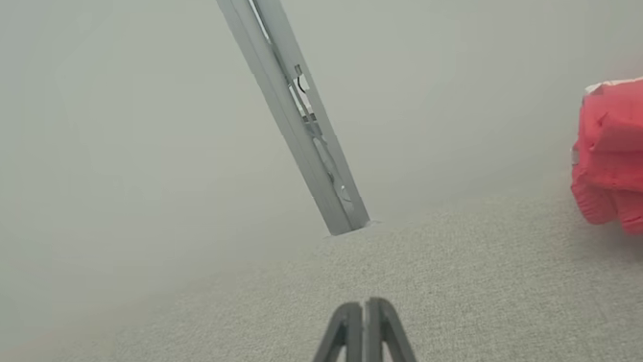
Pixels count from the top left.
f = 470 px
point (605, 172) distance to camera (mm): 234
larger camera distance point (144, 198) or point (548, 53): point (144, 198)
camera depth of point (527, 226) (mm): 337
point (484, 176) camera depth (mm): 704
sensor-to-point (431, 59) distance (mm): 661
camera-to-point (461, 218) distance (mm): 399
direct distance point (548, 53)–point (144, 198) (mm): 654
